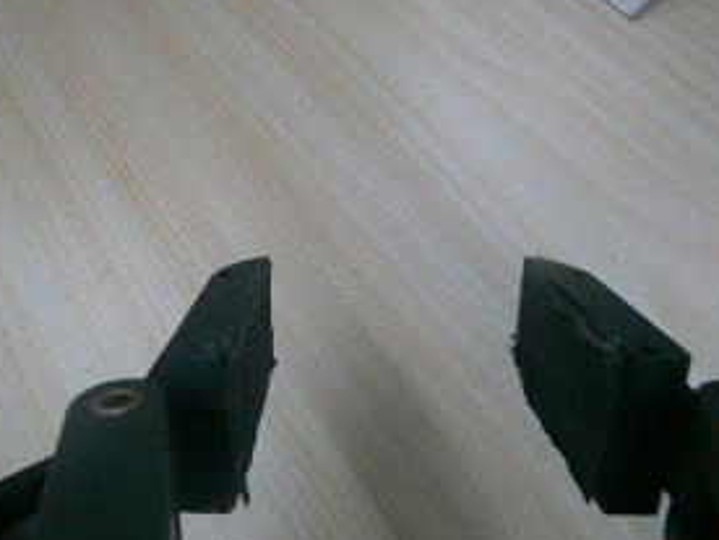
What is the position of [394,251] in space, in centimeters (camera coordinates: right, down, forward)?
(0.9, -0.5, 15.3)

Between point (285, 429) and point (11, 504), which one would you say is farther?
point (285, 429)

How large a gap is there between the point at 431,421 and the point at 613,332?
7.3cm

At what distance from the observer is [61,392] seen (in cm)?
14.4

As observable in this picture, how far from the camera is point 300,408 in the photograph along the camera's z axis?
140 millimetres

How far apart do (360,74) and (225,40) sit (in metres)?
0.05

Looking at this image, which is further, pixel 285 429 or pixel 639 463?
pixel 285 429

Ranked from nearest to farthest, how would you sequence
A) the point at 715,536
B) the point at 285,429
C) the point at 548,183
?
the point at 715,536 < the point at 285,429 < the point at 548,183

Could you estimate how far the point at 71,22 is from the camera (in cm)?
18.8

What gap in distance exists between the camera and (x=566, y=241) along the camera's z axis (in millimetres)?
152

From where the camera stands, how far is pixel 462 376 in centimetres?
14.1

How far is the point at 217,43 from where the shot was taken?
7.17 inches

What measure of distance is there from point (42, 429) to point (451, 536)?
0.10 m

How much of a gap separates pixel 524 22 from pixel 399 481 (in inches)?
5.61

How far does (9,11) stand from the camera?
191 mm

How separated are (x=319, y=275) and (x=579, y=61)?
4.08 inches

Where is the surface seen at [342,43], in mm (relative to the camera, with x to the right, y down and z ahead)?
(-5, -72, 180)

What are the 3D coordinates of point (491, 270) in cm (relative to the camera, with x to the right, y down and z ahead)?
(3.5, 0.0, 15.1)

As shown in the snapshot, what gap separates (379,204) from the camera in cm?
15.9

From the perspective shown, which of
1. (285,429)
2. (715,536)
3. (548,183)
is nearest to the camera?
(715,536)

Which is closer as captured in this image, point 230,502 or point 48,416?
point 230,502

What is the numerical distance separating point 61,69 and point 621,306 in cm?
18.2

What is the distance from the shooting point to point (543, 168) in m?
0.16
